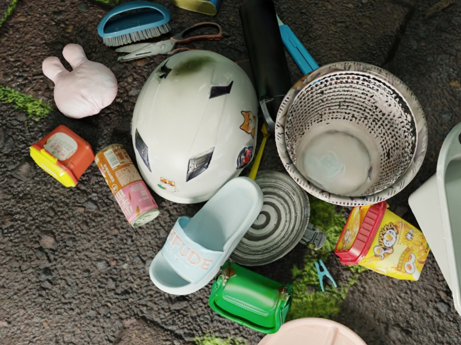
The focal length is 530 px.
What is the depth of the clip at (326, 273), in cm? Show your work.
Edge pixels: (315, 261), (324, 292)
Physical span parallel to the image plane ≈ 5.6 cm
Span in pixels = √((324 - 315)² + (292 - 261)²) = 32 px
Depth = focal length × physical span / span in pixels = 530 × 5.6 / 32 = 92.8 cm
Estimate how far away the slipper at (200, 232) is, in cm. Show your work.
Edge pixels: (246, 177), (165, 292)
Physical span parallel to the image plane ≈ 23.5 cm
Span in pixels = √((246 - 165)² + (292 - 177)²) = 141 px
Depth = focal length × physical span / span in pixels = 530 × 23.5 / 141 = 88.3 cm
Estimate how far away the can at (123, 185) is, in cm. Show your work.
Edge pixels: (106, 146), (148, 222)
Physical span parallel to the image plane ≈ 15.5 cm
Span in pixels = √((148 - 106)² + (222 - 146)²) = 87 px
Depth = focal length × physical span / span in pixels = 530 × 15.5 / 87 = 94.4 cm
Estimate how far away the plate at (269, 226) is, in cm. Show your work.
Edge pixels: (282, 173), (252, 266)
Physical span parallel to the image plane ≈ 17.1 cm
Span in pixels = √((282 - 252)² + (266 - 173)²) = 98 px
Depth = focal length × physical span / span in pixels = 530 × 17.1 / 98 = 92.5 cm
